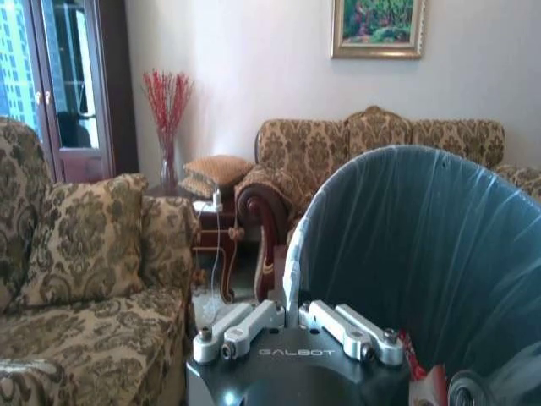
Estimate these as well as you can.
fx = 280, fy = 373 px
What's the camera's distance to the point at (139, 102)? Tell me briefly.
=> 2.54 m.
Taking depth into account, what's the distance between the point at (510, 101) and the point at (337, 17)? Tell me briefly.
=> It comes to 1.70 m.
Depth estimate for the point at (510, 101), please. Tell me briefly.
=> Around 2.52 m.
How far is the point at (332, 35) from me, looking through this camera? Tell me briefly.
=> Roughly 2.43 m.
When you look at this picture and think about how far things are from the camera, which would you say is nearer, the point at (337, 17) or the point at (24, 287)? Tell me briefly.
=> The point at (24, 287) is closer to the camera.
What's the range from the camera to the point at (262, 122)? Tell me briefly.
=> Around 2.55 m.
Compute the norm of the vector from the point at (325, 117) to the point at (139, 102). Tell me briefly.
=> It's about 1.73 m.
